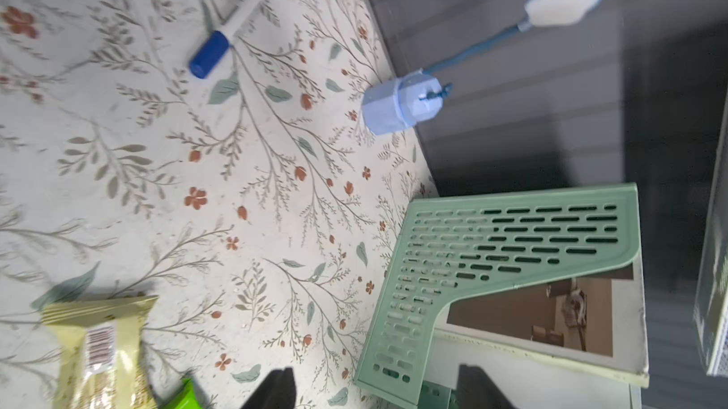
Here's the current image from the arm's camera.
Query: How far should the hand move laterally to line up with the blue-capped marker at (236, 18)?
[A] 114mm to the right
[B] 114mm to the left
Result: B
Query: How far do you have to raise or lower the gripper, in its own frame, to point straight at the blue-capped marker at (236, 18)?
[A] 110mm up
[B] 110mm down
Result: A
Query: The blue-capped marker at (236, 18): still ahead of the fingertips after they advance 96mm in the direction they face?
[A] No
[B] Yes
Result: B
